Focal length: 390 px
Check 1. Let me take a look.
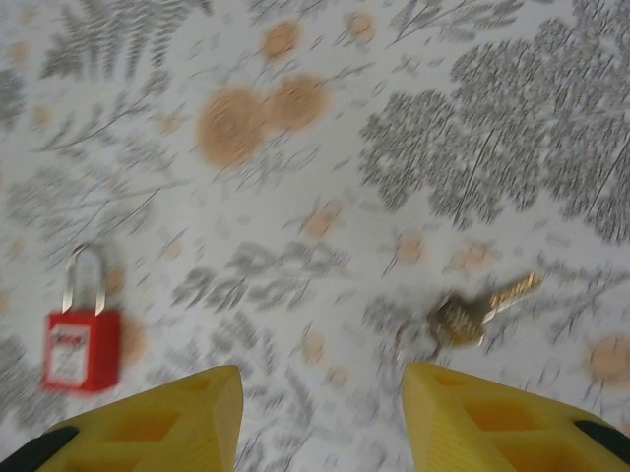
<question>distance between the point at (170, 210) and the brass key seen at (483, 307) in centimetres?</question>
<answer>18 cm</answer>
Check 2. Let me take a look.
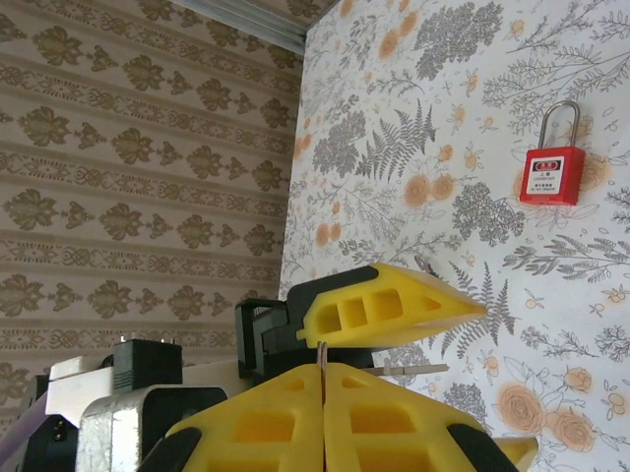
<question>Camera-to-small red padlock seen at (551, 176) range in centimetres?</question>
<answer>31 cm</answer>
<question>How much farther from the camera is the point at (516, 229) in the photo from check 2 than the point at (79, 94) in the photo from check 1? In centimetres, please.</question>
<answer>9 cm</answer>
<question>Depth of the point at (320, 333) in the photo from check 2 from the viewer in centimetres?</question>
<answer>14 cm</answer>
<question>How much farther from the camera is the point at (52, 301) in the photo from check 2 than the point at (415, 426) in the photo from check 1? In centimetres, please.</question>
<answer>56 cm</answer>
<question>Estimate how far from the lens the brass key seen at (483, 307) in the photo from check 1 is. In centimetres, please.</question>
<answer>17 cm</answer>
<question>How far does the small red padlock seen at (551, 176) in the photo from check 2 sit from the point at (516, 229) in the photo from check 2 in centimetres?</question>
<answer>6 cm</answer>
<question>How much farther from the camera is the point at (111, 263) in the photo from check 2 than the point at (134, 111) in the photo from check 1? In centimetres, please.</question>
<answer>44 cm</answer>
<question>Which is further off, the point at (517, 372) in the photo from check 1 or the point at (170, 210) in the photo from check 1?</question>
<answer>The point at (170, 210) in the photo from check 1</answer>
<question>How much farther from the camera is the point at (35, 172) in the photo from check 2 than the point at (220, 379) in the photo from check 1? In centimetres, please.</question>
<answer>55 cm</answer>
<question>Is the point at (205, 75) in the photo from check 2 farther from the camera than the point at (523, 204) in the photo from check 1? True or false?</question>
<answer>True</answer>
